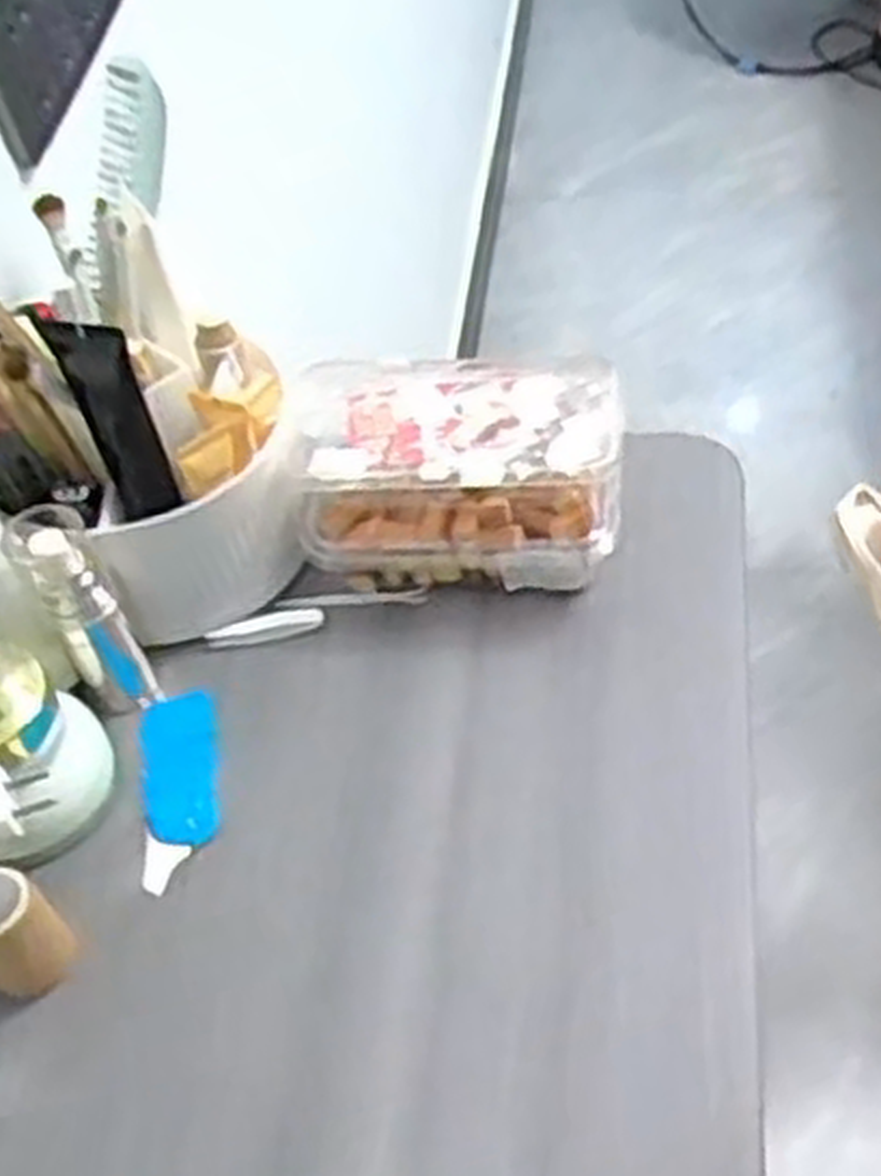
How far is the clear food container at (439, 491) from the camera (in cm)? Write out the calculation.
Opposite edges: (302, 476), (621, 476)
True size ≈ 15.4 cm
Size in pixels = 621 − 302 = 319 px
Focal length ≈ 1390 px
Distance from the camera = focal length × true size ÷ size in pixels = 1390 × 15.4 ÷ 319 = 67.1 cm
